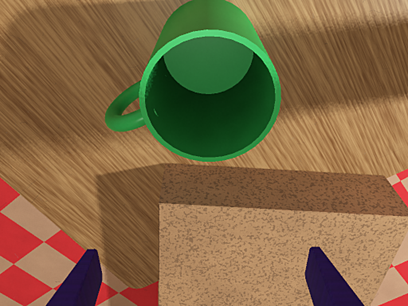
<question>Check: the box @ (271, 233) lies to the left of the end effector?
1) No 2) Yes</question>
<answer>1</answer>
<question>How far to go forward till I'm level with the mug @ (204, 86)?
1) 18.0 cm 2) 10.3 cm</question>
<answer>1</answer>
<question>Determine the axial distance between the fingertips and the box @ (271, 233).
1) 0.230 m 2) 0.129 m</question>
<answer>2</answer>
